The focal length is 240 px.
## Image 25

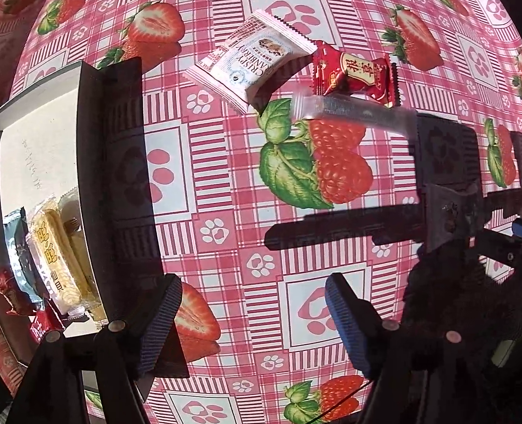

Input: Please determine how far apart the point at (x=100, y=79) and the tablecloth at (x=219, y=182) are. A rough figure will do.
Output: Close to 16 centimeters.
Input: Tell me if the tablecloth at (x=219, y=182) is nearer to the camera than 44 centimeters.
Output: Yes
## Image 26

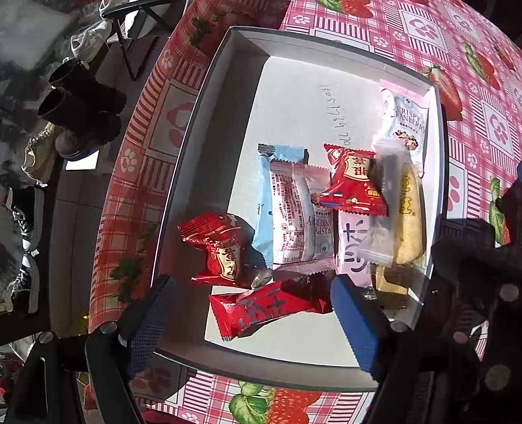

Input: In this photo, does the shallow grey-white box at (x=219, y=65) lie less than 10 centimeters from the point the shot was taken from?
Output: No
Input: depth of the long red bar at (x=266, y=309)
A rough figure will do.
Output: That's 17 centimeters.
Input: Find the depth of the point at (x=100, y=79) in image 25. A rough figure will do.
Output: About 16 centimeters from the camera.
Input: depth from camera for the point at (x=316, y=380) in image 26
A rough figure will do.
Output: That's 16 centimeters.
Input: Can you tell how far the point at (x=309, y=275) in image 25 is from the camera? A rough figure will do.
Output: It's 19 centimeters away.
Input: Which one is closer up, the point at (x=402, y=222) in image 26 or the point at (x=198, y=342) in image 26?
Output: the point at (x=402, y=222) in image 26
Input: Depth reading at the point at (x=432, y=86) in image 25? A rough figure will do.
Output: Somewhere near 18 centimeters.
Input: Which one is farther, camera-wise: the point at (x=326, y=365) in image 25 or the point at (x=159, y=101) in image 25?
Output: The point at (x=326, y=365) in image 25 is more distant.
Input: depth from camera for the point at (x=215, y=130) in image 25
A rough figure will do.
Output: It's 18 centimeters away.
